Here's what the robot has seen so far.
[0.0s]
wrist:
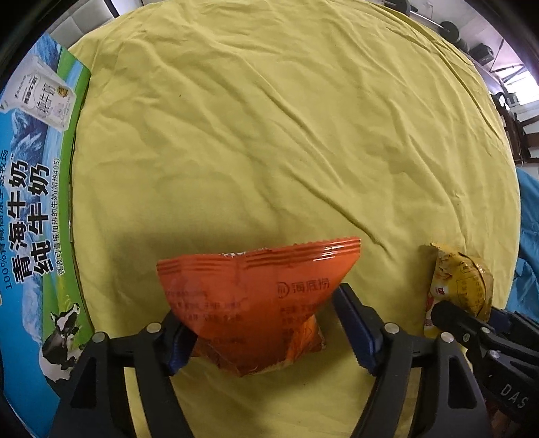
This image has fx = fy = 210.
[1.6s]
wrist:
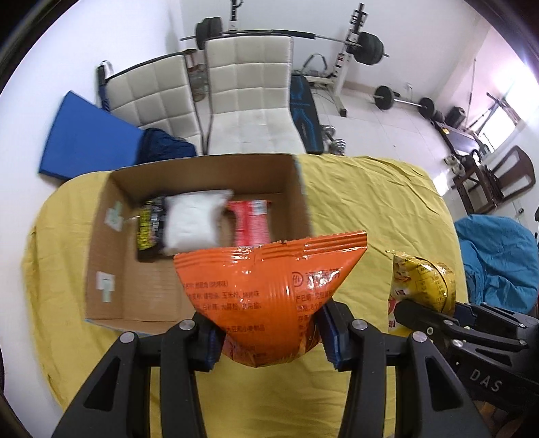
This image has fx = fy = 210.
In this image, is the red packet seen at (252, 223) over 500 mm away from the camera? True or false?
false
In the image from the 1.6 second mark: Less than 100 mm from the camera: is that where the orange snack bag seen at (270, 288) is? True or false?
true
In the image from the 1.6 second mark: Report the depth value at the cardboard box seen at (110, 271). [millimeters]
282 mm
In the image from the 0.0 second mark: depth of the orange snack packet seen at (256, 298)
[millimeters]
68 mm
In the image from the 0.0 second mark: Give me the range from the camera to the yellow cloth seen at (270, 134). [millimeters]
101 mm
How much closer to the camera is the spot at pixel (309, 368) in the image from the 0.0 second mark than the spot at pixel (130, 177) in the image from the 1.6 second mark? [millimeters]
207 mm
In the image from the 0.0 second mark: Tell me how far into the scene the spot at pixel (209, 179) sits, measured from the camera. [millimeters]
101 mm
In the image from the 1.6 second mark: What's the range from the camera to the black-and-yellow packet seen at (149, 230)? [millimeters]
322 mm
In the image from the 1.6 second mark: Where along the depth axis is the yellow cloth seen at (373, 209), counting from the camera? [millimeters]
421 mm
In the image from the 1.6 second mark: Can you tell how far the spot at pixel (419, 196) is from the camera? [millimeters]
437 mm
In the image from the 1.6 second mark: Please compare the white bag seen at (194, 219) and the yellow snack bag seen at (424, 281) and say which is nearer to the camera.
the yellow snack bag
